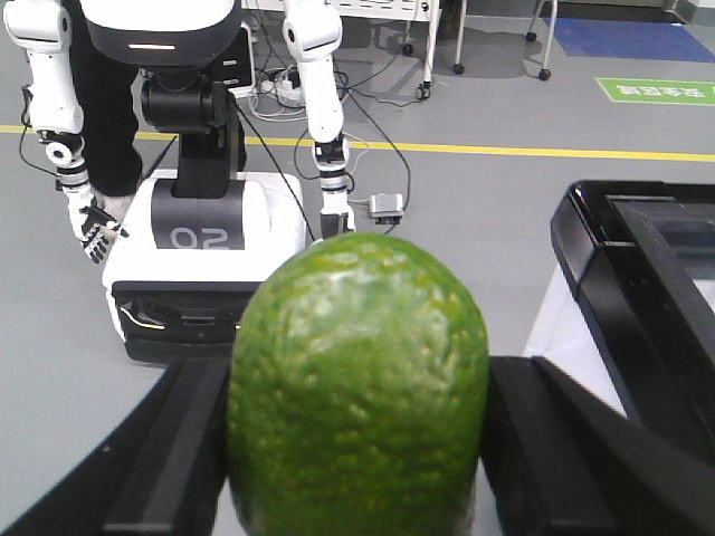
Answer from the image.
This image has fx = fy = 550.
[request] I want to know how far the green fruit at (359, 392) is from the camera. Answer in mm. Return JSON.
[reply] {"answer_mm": 93}
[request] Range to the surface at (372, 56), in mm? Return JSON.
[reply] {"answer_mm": 3076}
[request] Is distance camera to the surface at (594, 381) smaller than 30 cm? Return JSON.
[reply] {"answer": false}
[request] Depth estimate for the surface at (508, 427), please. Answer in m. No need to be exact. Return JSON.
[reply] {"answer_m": 0.09}
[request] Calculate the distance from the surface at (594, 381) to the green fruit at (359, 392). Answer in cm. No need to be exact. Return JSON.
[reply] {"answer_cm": 55}
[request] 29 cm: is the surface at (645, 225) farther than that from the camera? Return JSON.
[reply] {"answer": true}
